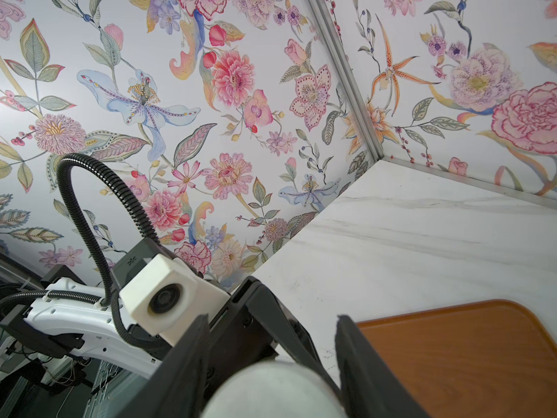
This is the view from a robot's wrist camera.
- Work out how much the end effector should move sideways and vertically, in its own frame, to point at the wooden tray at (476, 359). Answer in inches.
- It's 12.1 in to the right and 10.7 in down in the gripper's frame.
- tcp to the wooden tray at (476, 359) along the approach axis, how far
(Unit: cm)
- The wooden tray at (476, 359) is 15.7 cm ahead.
